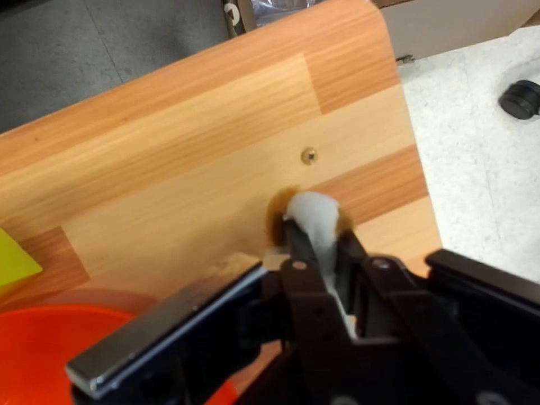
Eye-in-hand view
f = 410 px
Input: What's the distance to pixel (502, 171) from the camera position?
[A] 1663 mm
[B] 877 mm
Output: B
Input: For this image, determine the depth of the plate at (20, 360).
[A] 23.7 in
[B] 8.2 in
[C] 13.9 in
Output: B
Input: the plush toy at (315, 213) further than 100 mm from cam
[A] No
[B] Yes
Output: B
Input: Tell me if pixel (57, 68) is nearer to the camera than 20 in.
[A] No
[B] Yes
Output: A
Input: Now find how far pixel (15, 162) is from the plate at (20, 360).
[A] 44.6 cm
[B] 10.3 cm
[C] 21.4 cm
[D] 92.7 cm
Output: B
